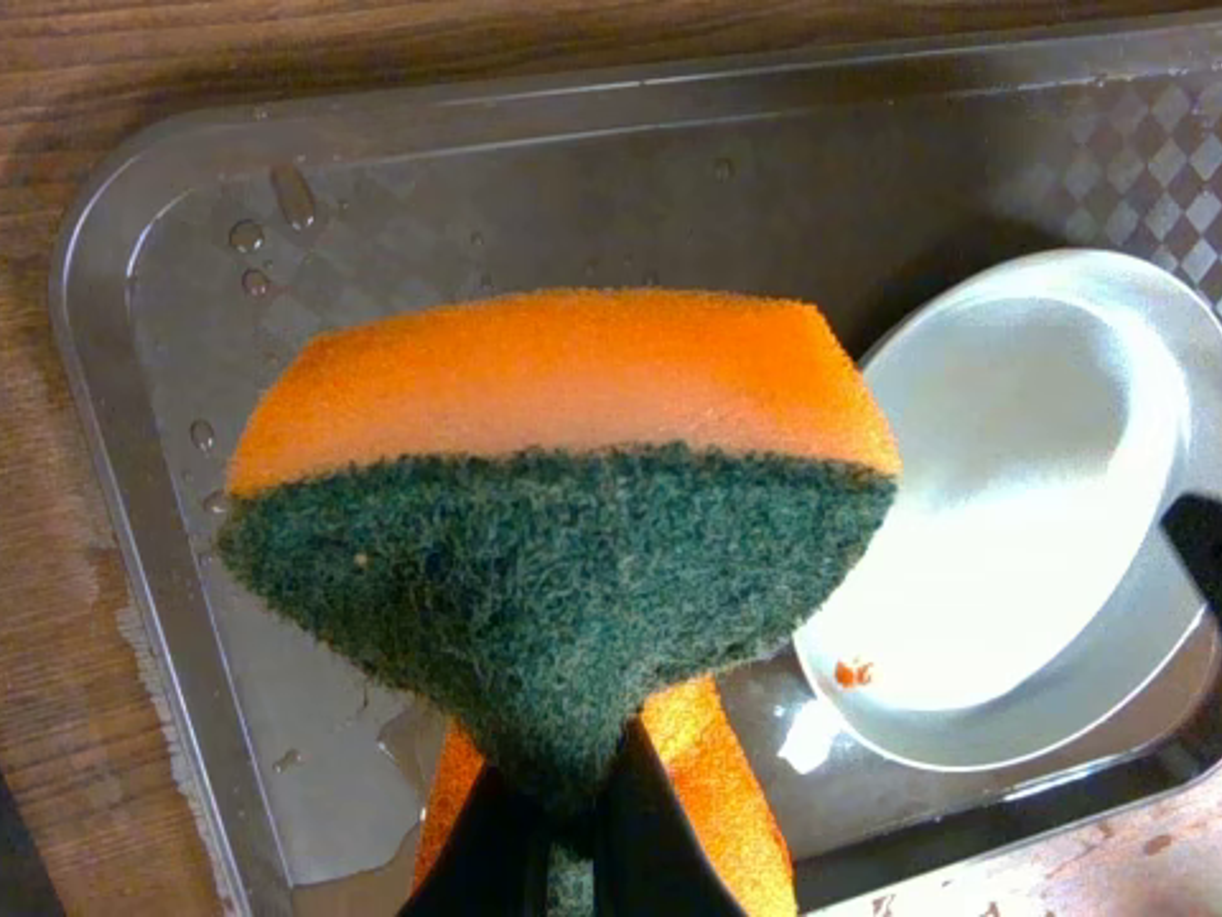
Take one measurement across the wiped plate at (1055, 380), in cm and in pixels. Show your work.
True size ~ 19.6 cm
Opposite edges: (969, 768), (1100, 252)
Size in pixels = sqrt((1100 - 969)**2 + (768 - 252)**2) = 532 px
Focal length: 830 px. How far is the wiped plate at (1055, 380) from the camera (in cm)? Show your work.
Depth = focal length * true size / size in pixels = 830 * 19.6 / 532 = 30.6 cm
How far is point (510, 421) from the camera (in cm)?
6.8
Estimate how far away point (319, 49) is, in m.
0.213
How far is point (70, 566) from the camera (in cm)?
23.1
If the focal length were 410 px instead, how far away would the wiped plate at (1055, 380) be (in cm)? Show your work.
Depth = focal length * true size / size in pixels = 410 * 19.6 / 532 = 15.1 cm
